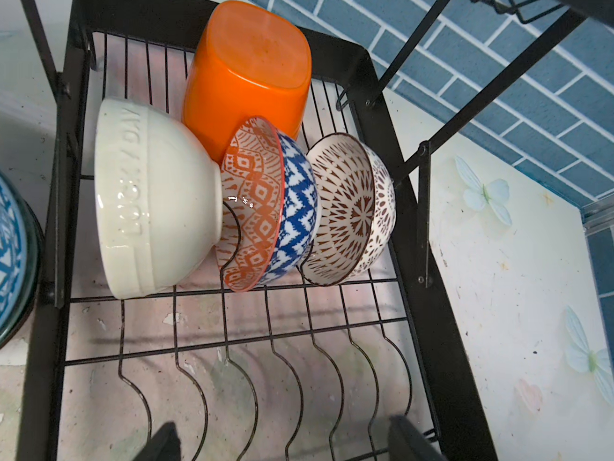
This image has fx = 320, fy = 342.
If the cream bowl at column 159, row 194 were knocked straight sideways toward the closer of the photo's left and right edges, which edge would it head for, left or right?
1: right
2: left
2
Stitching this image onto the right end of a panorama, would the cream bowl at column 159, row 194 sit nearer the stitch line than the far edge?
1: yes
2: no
1
